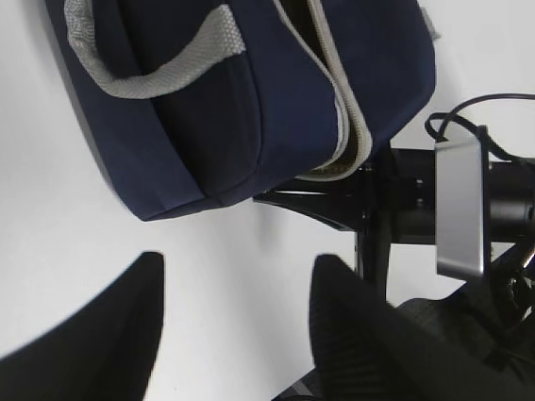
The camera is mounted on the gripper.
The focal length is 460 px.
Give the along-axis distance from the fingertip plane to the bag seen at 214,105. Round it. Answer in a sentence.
The bag is 11cm ahead.

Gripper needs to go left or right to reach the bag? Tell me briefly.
Confirmed: left.

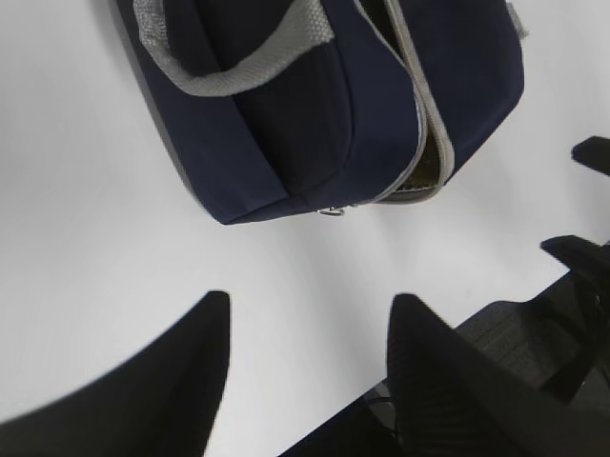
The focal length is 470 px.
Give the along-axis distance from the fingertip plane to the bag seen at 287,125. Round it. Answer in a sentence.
The bag seen at 287,125 is 12cm ahead.

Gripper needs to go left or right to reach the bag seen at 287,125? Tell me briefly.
Confirmed: left.

